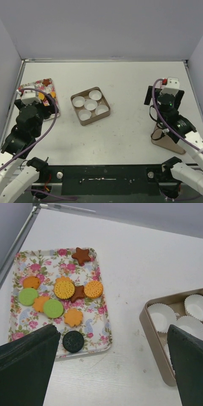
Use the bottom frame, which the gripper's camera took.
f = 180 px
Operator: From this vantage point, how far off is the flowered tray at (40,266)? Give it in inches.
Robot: 20 inches
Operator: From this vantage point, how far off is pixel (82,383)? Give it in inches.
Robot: 15 inches
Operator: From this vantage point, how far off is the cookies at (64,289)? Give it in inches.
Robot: 17 inches
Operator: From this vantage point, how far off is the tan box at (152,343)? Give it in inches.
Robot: 15 inches
